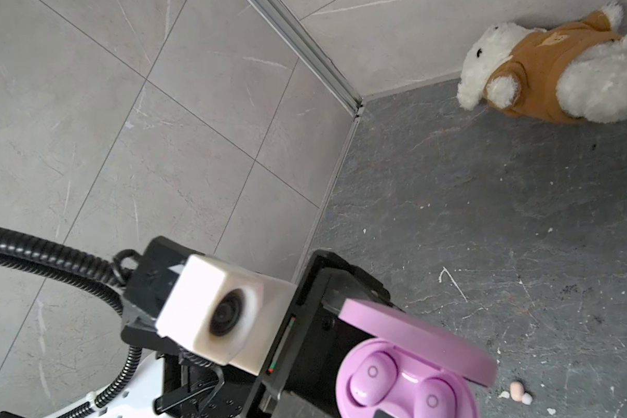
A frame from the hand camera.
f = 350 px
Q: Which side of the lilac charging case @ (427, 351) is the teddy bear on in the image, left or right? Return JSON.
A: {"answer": "right"}
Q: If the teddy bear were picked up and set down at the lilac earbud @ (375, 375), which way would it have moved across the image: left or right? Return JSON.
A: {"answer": "left"}
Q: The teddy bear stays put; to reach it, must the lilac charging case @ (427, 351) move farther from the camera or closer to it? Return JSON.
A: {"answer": "farther"}
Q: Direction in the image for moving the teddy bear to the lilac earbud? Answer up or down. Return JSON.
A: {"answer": "down"}
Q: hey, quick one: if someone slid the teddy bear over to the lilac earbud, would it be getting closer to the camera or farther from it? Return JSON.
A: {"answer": "closer"}
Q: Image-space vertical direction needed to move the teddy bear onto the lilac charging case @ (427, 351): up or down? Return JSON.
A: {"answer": "down"}
